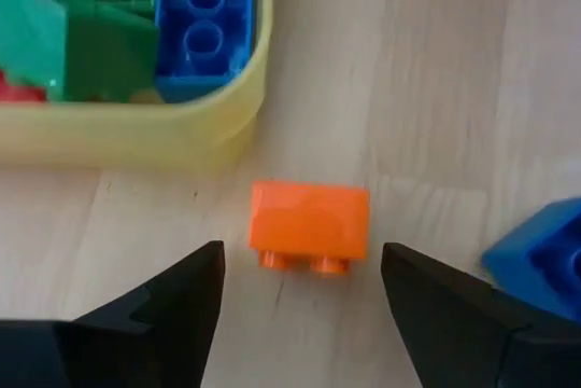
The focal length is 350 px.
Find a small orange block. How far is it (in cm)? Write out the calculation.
Location: (308, 224)
Endpoints: (250, 224), (368, 233)
Apparent size = √((368 - 250)² + (233 - 224)²) = 118 px
Physical size ≈ 3.3 cm
Depth = focal length · physical size / apparent size = 350 · 3.3 / 118 = 9.8 cm
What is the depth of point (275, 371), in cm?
11.6
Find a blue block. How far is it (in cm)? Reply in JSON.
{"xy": [554, 264], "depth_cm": 10.1}
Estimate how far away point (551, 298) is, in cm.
9.7
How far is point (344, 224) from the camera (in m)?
0.098
